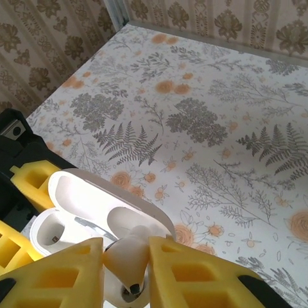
Alignment to the open case at (82, 208), two components please: lateral and vertical. Give it in centimeters. Digits only. Positive means right and up. Answer: [-2, 0]
Tell me the gap between the fingertips and the earbud at (124, 263). Give it in centimeters. Digits only. Answer: 1
how far do the fingers have to go forward to get to the open case at (82, 208)
Give it in centimeters. Digits only. Answer: 2
